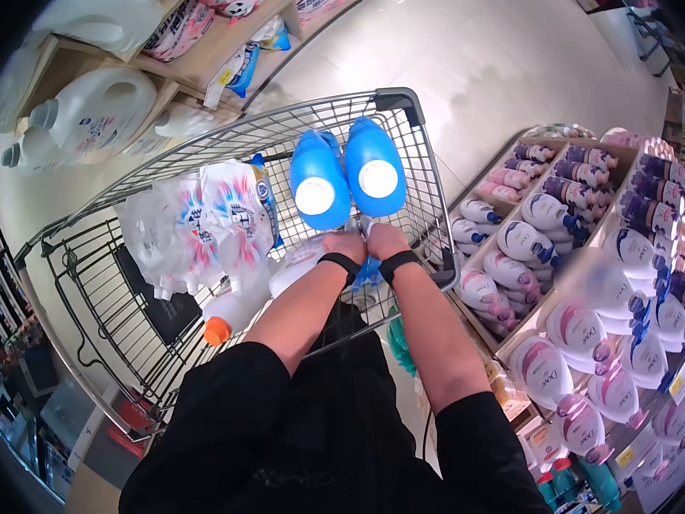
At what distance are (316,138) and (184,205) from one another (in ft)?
1.048

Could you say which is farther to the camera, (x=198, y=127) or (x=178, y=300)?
(x=198, y=127)

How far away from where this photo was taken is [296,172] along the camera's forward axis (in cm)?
44.1

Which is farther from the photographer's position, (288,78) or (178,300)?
(288,78)

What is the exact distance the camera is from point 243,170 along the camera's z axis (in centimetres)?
54.6

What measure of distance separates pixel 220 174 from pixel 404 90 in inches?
15.19

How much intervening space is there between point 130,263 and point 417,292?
0.617m

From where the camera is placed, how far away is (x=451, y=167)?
112.7cm

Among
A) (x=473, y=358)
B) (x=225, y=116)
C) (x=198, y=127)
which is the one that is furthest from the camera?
(x=225, y=116)

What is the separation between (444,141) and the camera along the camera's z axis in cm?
110.5

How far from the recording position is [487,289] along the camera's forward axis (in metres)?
0.685

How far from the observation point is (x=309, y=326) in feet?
1.048

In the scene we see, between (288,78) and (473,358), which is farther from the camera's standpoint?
(288,78)

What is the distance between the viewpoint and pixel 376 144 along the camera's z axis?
41.5 centimetres

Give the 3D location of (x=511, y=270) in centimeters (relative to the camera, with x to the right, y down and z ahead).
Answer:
(50.4, 3.6, 66.8)

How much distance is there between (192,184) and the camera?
519 millimetres

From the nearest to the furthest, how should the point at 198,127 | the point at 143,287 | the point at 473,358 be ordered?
1. the point at 473,358
2. the point at 143,287
3. the point at 198,127

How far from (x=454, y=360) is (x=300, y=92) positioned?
1179 millimetres

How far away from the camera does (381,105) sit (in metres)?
0.358

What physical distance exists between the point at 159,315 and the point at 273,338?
0.442 metres

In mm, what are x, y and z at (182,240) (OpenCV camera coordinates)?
(-347, -39, 494)

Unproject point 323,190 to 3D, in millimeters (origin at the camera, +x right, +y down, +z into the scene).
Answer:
(-30, -101, 391)

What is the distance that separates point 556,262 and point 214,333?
3.090 feet
